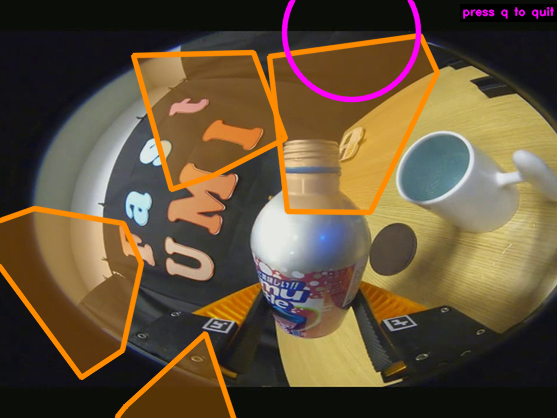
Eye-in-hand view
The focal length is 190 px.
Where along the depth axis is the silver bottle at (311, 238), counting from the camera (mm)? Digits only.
81

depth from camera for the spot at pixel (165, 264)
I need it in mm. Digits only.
767

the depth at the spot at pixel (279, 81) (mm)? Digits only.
644

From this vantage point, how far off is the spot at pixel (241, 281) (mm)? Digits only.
792

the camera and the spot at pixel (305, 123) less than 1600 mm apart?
yes

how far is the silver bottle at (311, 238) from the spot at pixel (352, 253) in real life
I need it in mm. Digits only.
23

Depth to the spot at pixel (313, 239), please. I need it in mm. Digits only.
81

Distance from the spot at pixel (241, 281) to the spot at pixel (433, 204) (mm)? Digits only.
842

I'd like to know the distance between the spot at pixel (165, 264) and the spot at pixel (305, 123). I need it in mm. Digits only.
959

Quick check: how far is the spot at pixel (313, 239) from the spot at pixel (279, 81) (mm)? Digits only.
858

